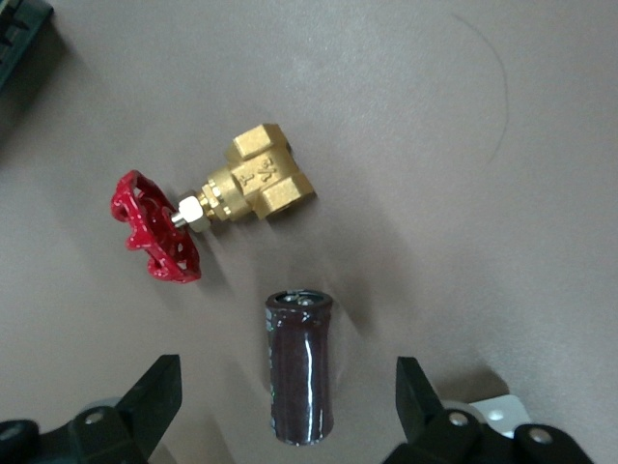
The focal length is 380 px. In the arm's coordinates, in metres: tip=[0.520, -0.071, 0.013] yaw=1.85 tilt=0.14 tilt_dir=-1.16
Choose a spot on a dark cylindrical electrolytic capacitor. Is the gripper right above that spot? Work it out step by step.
Dark cylindrical electrolytic capacitor: at (301, 367)
Going straight down, the gripper lands at: (288, 377)
Gap right in the picture: about 0.006 m
Gap up in the picture: about 0.008 m
Picture right, in the arm's axes = (cos(yaw), sin(yaw)) = (cos(1.85), sin(1.85)) = (-0.276, 0.961)
Picture up, in the arm's axes = (-sin(yaw), cos(yaw)) = (-0.961, -0.276)
Move = gap right * picture right + gap up * picture up = 0.006 * (-0.276, 0.961) + 0.008 * (-0.961, -0.276) = (-0.009, 0.004) m
Target = tip + move = (0.520, -0.071) + (-0.009, 0.004) = (0.511, -0.067) m
Length of the move = sqrt((-0.009)^2 + 0.004^2) = 0.010 m
Lined up (within 0.02 m)? 0.010 < 0.02, so yes
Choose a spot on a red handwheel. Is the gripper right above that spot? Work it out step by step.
Red handwheel: at (148, 221)
Going straight down, the gripper lands at: (288, 377)
Gap right in the picture: about -0.050 m
Gap up in the picture: about 0.071 m
Picture right, in the arm's axes = (cos(yaw), sin(yaw)) = (cos(1.85), sin(1.85)) = (-0.276, 0.961)
Picture up, in the arm's axes = (-sin(yaw), cos(yaw)) = (-0.961, -0.276)
Move = gap right * picture right + gap up * picture up = -0.050 * (-0.276, 0.961) + 0.071 * (-0.961, -0.276) = (-0.054, -0.068) m
Target = tip + move = (0.520, -0.071) + (-0.054, -0.068) = (0.466, -0.139) m
Length of the move = sqrt((-0.054)^2 + (-0.068)^2) = 0.087 m
Lined up (within 0.02 m)? 0.087 >= 0.02, so no
